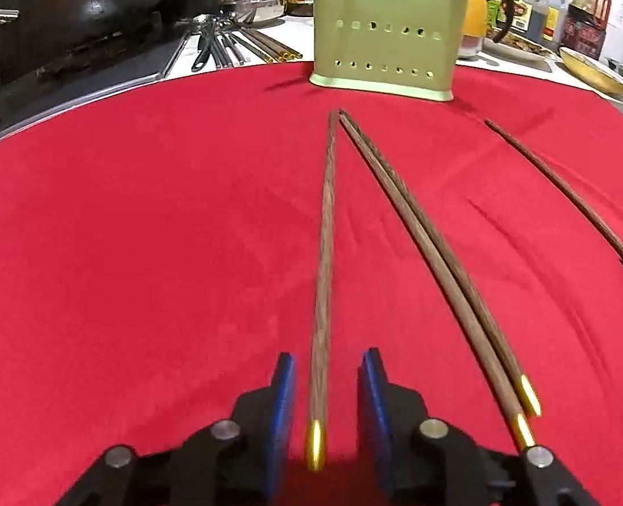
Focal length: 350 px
Q1. In this picture, how far from the camera is the wooden chopstick seen at 325,238?
A1. 17.4 centimeters

Q2. between the red cloth seen at 100,266 and pixel 531,388 which is further from camera
A2. the red cloth seen at 100,266

Q3. From the camera, how far is pixel 399,136?
A3. 24.5 centimeters

Q4. Tell me the distance from the camera to the pale green perforated utensil holder seen at 385,38.
A4. 26.6 centimeters

Q5. How much distance separates the camera from pixel 611,207?
A5. 20.4 centimeters

Q6. Need depth of pixel 278,401 from the camera.
A6. 9.0 centimeters

Q7. Could you figure out which of pixel 441,20 and pixel 322,373 is farther away?
A7. pixel 441,20

Q8. In the actual world, the pale green perforated utensil holder seen at 385,38 is how far from the wooden chopstick seen at 325,238?
A8. 21.3 centimeters

